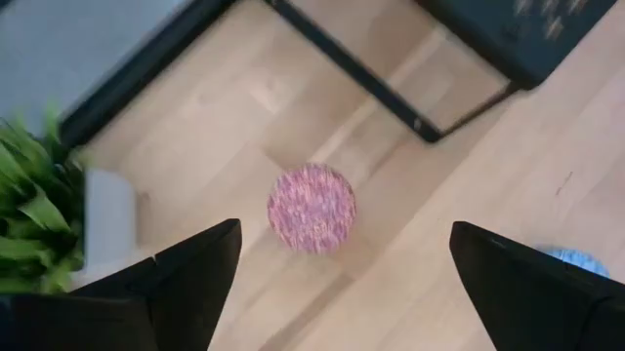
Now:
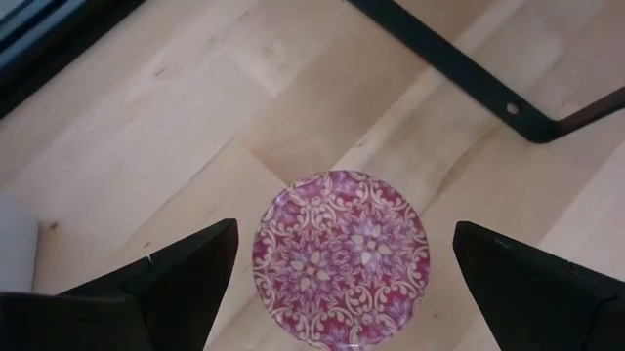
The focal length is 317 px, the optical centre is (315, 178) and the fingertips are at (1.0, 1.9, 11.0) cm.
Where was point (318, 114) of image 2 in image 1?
[302, 125]
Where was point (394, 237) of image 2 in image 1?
[339, 202]
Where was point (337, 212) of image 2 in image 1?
[311, 190]
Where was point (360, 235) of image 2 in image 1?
[323, 203]
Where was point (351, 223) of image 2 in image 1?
[318, 196]
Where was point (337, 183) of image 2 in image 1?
[310, 173]
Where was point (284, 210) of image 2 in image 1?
[282, 187]
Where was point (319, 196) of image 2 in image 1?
[302, 180]
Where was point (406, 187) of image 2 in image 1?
[352, 172]
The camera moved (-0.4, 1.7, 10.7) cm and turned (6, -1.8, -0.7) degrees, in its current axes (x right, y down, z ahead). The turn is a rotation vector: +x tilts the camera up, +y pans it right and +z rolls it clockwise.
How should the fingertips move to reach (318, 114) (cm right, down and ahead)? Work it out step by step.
Same point in image 1: (302, 125)
Lens distortion: small
With the camera's turn undone = (302, 125) rotated by (-6, 1.8, 0.7) degrees = (313, 159)
Shift in y = 159 − 114 = 45 px
Pixels from centre = 159 − 178 = -19 px
Depth = (focal length × move down − pixels from centre × move ahead) ÷ shift = (317 × 1.7 − (-19) × 10.7) ÷ 45 = (538.9 − (-203.3)) ÷ 45 = 742.2 ÷ 45 = 16.5 cm
Right of the camera = (x − centre x) × depth ÷ focal length = (318 − 315) × 16.5 ÷ 317 = 0.2 cm
Down from the camera = (y − centre y) × depth ÷ focal length = (114 − 178) × 16.5 ÷ 317 = -3.3 cm
From the fingertips = (right, down, depth) − fingertips = (0.2, -3.3, 16.5) − (1.0, 1.9, 11.0) = (-0.8, -5.2, 5.5) cm
Is that point where the fingertips would close? no
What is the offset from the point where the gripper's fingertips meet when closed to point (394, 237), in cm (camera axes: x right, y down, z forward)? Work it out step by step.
Same point in image 1: (339, 202)
Lens distortion: small
With the camera's turn undone = (339, 202) rotated by (-6, 1.8, 0.7) degrees = (349, 236)
Shift in x = 349 − 394 = -45 px
Pixels from centre = 349 − 315 = 34 px
Depth = (focal length × move right − pixels from centre × move ahead) ÷ shift = (317 × (-0.4) − 34 × 10.7) ÷ (-45) = (-126.8 − 363.8) ÷ (-45) = -490.6 ÷ (-45) = 10.9 cm
Right of the camera = (x − centre x) × depth ÷ focal length = (394 − 315) × 10.9 ÷ 317 = 2.7 cm
Down from the camera = (y − centre y) × depth ÷ focal length = (237 − 178) × 10.9 ÷ 317 = 2.0 cm
From the fingertips = (right, down, depth) − fingertips = (2.7, 2.0, 10.9) − (1.0, 1.9, 11.0) = (1.7, 0.1, -0.1) cm
Is that point where the fingertips would close? yes
